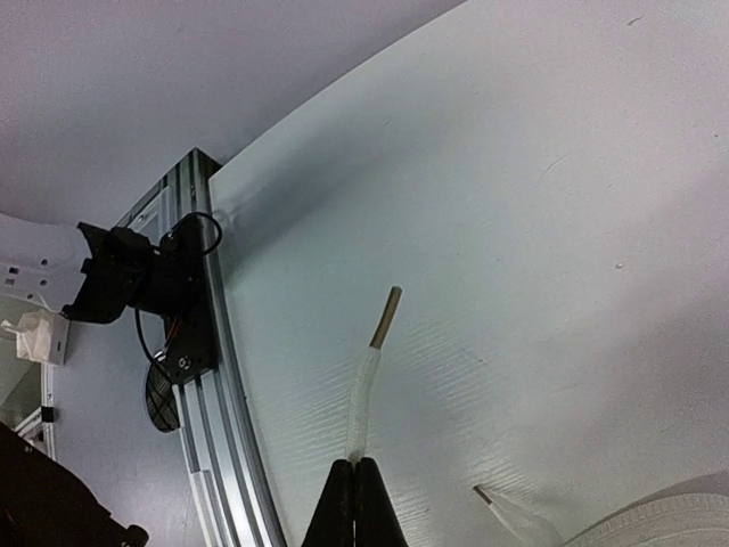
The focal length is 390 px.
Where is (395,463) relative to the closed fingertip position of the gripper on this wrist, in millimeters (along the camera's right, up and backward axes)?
(27, -88, -173)

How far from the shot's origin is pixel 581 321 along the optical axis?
0.766 feet

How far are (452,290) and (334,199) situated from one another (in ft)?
0.49

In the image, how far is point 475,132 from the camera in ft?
1.04

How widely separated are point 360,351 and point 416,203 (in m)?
0.13

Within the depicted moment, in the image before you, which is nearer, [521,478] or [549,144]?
[521,478]

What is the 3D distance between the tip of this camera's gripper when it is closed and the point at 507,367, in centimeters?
18.7

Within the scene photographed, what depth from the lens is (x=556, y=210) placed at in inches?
10.39

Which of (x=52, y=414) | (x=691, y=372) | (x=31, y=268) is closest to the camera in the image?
(x=691, y=372)

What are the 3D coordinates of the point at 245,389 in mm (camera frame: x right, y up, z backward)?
(-106, -110, -357)

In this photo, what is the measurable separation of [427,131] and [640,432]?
0.30 meters

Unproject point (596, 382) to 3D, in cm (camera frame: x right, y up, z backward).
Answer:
(15.6, -7.0, -21.7)

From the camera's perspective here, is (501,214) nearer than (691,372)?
No

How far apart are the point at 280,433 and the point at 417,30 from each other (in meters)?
0.45

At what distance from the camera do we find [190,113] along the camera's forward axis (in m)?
0.43

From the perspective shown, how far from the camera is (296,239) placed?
1.242 feet

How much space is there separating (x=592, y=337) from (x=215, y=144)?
48.1 cm

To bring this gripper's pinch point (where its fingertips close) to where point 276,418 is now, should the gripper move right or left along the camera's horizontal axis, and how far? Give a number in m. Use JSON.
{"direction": "left", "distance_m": 0.074}

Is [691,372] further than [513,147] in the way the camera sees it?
No

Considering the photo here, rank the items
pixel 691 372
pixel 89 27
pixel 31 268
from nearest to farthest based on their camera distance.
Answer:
pixel 691 372, pixel 31 268, pixel 89 27

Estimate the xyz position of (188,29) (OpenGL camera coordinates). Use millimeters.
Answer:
(-179, 263, -338)

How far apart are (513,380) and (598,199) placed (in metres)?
0.15

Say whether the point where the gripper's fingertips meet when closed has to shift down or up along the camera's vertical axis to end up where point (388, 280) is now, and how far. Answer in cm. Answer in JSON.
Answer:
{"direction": "up", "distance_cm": 4.6}

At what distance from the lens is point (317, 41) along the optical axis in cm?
39.6

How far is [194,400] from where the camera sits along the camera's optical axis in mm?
370

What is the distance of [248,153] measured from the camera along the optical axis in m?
0.47

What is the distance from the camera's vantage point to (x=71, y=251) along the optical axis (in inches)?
10.14
